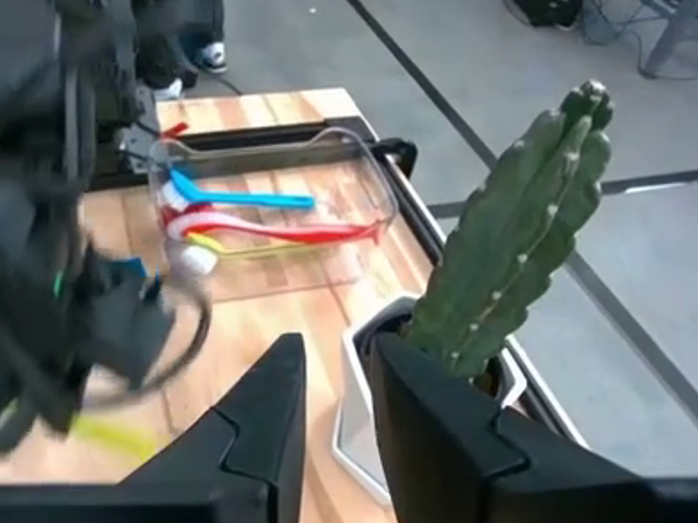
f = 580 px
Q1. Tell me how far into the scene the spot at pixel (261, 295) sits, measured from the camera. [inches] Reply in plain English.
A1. From the lens, the spot at pixel (261, 295) is about 25.5 inches away.

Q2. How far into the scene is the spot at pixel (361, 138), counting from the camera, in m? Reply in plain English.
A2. From where the picture was taken, the spot at pixel (361, 138) is about 0.846 metres away.

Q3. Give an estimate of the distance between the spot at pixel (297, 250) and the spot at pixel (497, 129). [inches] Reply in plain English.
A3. Measured point to point, the spot at pixel (297, 250) and the spot at pixel (497, 129) are 82.1 inches apart.

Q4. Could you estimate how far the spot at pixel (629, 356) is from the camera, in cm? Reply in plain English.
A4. The spot at pixel (629, 356) sits 183.5 centimetres from the camera.

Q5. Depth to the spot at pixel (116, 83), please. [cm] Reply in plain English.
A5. The camera is separated from the spot at pixel (116, 83) by 63.2 centimetres.

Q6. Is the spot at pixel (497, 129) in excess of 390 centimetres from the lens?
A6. no

